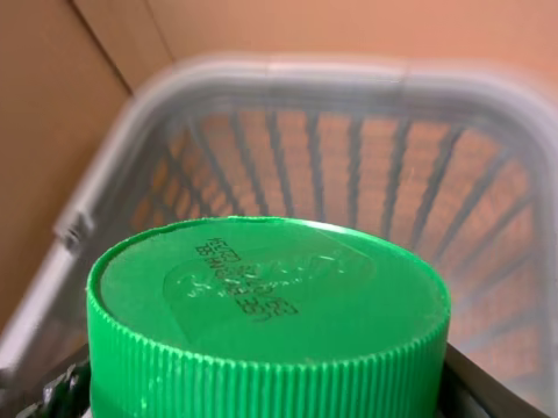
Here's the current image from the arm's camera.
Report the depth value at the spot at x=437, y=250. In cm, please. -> 37.9
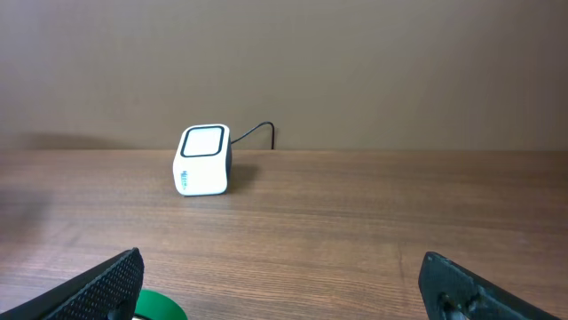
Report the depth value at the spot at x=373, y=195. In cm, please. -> 46.2
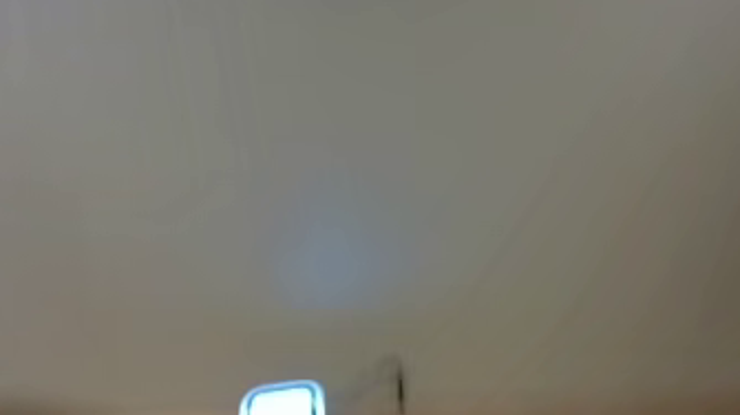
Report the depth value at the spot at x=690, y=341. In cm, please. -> 74.2
